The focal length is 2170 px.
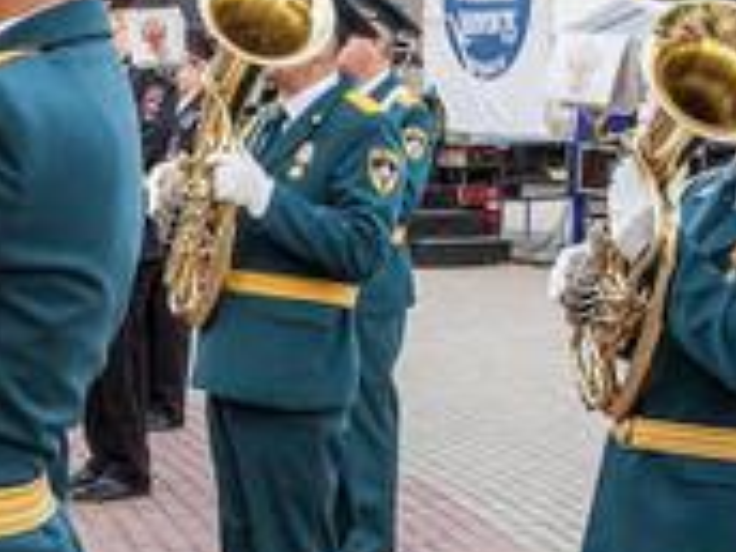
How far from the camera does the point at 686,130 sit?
4400 mm

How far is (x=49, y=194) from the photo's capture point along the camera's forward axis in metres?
2.70

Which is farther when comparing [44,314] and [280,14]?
[280,14]

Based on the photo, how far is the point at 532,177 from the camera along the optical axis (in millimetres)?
23444

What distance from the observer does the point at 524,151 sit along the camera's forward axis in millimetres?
22046

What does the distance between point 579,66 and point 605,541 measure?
546 inches

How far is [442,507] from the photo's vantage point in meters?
9.35

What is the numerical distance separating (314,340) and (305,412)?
0.71 ft

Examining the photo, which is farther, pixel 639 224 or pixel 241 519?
pixel 241 519

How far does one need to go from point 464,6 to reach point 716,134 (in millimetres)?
16101

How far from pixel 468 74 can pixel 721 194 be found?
628 inches

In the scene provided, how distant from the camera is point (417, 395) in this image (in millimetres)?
12427

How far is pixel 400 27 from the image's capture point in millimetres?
7848

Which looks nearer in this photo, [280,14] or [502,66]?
[280,14]

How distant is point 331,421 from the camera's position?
5.96m

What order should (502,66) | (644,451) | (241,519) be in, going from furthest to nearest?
(502,66) > (241,519) > (644,451)

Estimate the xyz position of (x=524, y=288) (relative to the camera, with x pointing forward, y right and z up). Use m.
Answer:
(18.24, 1.29, -0.11)

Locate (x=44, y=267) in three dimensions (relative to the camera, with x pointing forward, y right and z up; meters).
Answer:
(2.72, -0.41, 0.01)

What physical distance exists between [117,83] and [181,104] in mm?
8203

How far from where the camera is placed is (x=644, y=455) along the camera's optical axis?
4344 mm

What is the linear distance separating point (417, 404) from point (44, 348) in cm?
940

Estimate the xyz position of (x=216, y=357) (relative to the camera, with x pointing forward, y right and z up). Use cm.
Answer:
(598, -42, -22)

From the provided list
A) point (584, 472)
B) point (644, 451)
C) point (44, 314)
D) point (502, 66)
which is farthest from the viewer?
point (502, 66)
